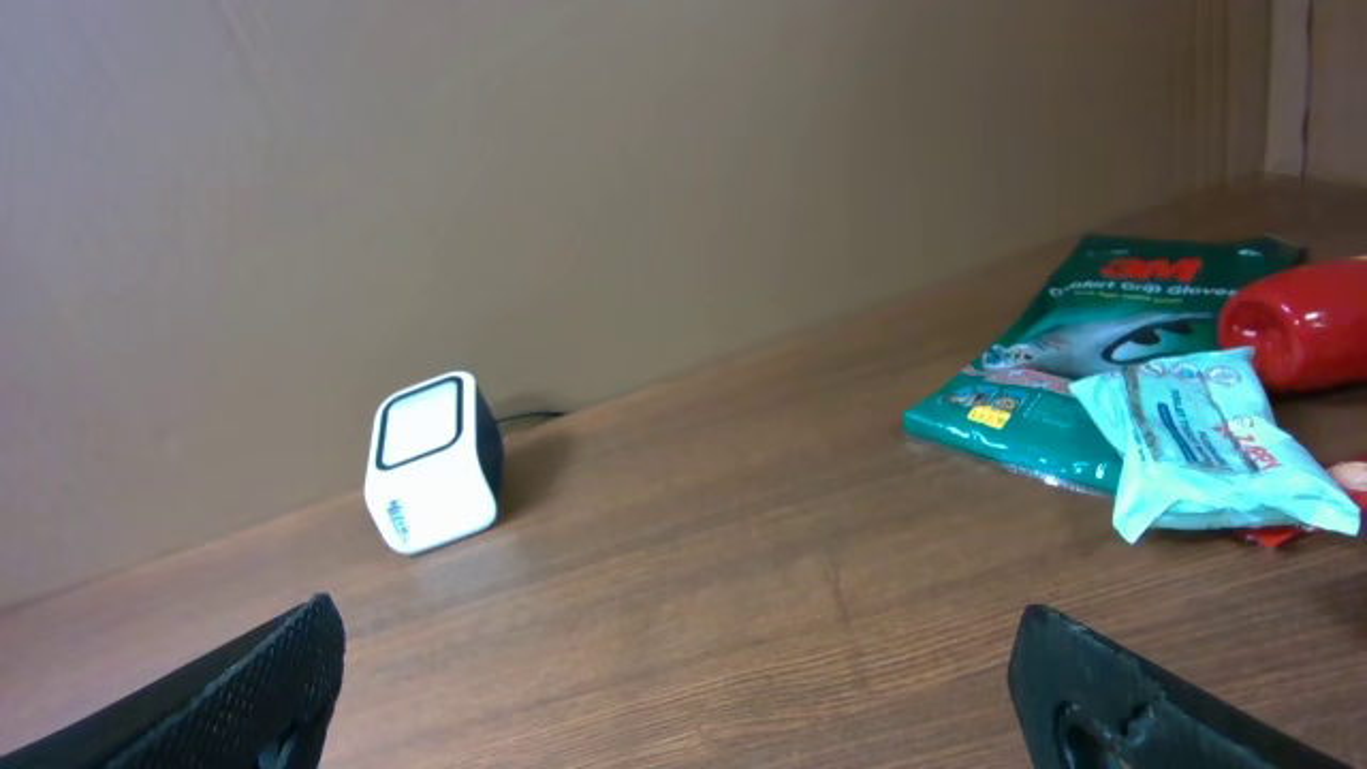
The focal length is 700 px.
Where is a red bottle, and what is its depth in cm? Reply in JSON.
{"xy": [1301, 321], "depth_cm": 32.8}
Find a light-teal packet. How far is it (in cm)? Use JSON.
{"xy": [1218, 436], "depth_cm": 31.1}
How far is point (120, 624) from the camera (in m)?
0.582
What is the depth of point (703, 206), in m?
0.580
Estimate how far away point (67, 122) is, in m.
0.513
